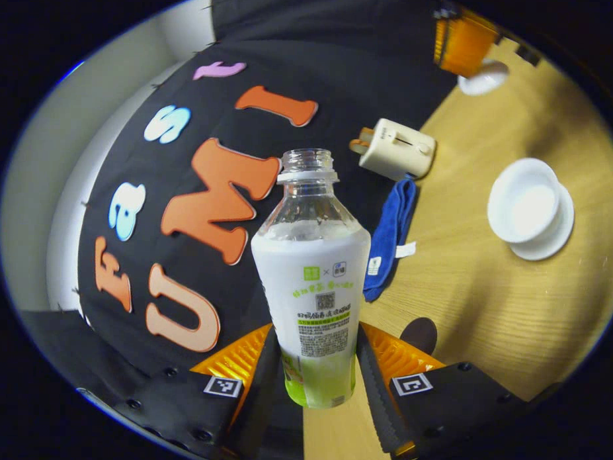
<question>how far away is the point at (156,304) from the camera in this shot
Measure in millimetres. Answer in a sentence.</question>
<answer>The distance from the camera to the point at (156,304) is 566 millimetres.</answer>
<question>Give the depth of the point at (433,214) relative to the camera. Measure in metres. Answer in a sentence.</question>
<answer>The distance from the camera to the point at (433,214) is 0.392 metres.</answer>
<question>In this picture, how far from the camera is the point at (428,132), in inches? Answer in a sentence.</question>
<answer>The distance from the camera to the point at (428,132) is 21.1 inches.</answer>
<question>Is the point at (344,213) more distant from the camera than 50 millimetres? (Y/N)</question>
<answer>Y</answer>
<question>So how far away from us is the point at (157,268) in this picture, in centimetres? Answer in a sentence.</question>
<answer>The distance from the camera to the point at (157,268) is 57.9 centimetres.</answer>
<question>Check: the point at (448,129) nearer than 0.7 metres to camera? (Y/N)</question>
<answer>Y</answer>
